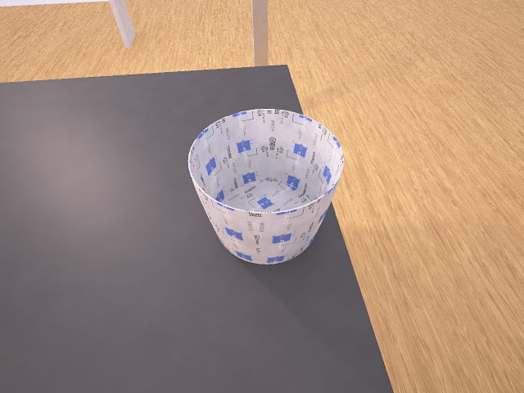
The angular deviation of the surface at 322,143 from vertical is 5 degrees.
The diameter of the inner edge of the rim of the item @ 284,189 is 0.254 m.
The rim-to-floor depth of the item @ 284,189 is 0.179 m.
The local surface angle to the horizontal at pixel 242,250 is 82 degrees.
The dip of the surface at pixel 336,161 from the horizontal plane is 86 degrees.
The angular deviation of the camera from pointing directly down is 41 degrees.
